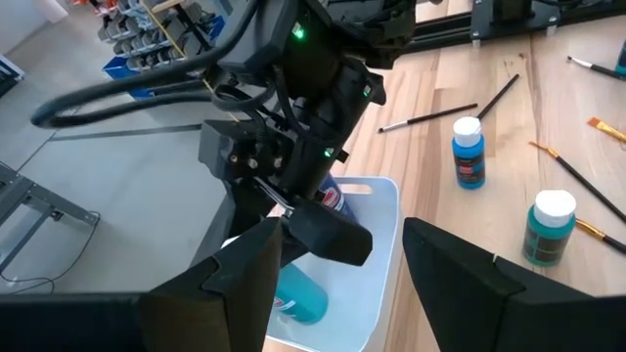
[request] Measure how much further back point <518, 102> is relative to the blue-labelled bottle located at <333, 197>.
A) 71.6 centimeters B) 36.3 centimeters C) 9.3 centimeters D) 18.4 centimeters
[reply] C
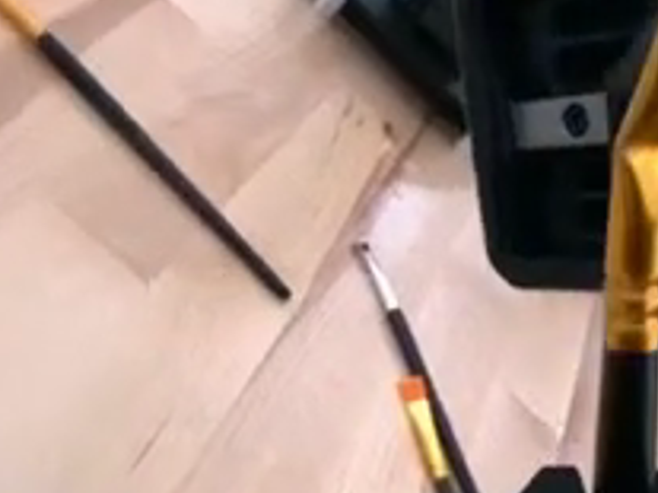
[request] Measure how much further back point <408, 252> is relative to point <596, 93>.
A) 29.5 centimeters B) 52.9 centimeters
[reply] A
